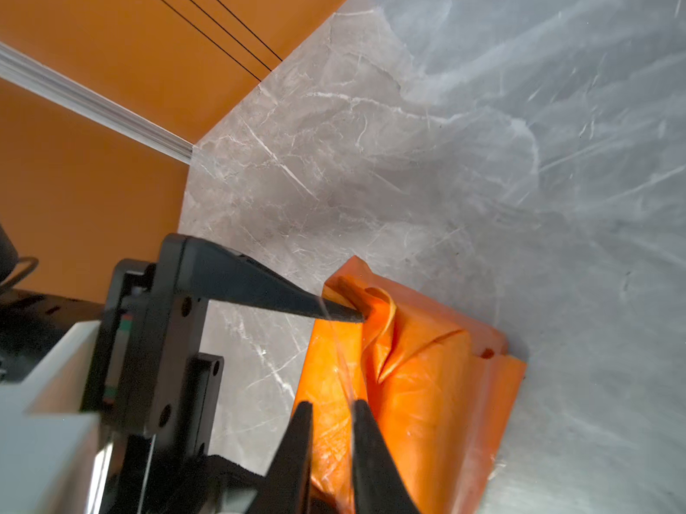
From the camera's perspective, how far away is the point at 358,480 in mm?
70

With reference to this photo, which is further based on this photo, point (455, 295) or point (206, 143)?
point (206, 143)

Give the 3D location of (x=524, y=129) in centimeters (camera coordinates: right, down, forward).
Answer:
(15.1, -10.0, 24.9)

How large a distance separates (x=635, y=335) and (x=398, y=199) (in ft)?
0.663

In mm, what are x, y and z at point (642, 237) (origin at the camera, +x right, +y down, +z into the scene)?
(187, -12, 190)

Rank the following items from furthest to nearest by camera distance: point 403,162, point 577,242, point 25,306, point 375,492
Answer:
1. point 403,162
2. point 577,242
3. point 25,306
4. point 375,492

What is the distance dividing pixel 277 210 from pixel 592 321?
1.262 ft

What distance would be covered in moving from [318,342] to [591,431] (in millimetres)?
176

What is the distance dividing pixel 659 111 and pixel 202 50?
26.87 inches

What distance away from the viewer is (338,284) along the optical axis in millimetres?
143

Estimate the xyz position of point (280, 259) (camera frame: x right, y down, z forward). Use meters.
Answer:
(-0.092, 0.003, 0.421)

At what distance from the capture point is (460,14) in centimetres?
31.6

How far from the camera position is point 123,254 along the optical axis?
0.651 m

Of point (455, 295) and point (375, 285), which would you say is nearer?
point (375, 285)

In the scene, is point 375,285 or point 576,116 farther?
point 576,116

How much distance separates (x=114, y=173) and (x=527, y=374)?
866 millimetres

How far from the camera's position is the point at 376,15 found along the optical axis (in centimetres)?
40.9

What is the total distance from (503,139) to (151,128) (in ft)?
2.753

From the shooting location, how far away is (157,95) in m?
0.662

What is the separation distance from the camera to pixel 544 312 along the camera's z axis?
21.3 centimetres

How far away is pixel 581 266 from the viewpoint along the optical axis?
0.206m

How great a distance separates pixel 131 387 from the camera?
0.108 meters

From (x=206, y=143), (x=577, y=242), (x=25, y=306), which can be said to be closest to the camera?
(x=25, y=306)
